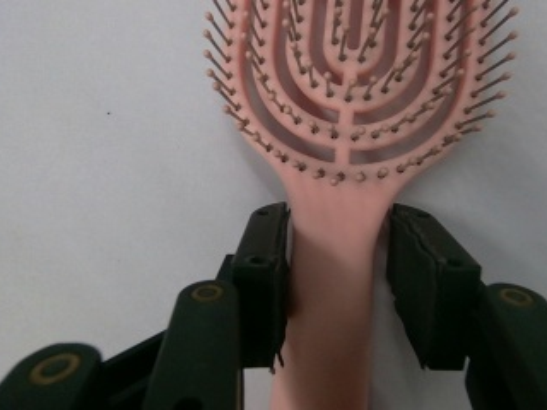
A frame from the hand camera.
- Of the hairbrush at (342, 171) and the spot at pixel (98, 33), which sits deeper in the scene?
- The spot at pixel (98, 33)
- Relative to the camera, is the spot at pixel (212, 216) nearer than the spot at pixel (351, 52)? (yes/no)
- No
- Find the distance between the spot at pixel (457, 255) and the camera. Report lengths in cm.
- 6.7 cm
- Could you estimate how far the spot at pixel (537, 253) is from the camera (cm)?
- 10.0 cm
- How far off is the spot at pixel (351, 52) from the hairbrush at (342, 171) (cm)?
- 2.6 cm
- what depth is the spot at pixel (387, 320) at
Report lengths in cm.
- 10.9 cm
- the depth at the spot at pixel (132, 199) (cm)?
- 11.8 cm
